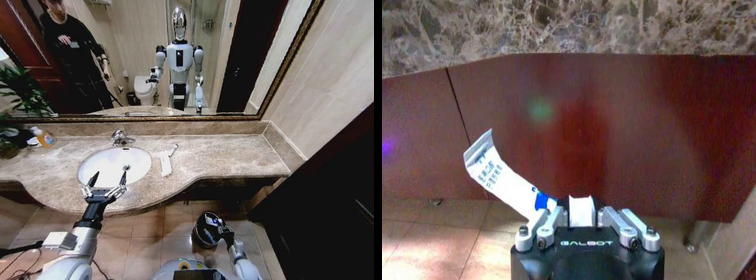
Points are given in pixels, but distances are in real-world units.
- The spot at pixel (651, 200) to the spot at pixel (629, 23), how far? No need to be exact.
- Roughly 16 inches
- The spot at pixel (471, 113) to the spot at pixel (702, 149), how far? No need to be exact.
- Roughly 24 inches
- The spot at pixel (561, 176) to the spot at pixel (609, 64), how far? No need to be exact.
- Roughly 11 inches
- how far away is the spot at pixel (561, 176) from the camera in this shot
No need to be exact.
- Roughly 22 inches
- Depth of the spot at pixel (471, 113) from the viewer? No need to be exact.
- Roughly 20 inches
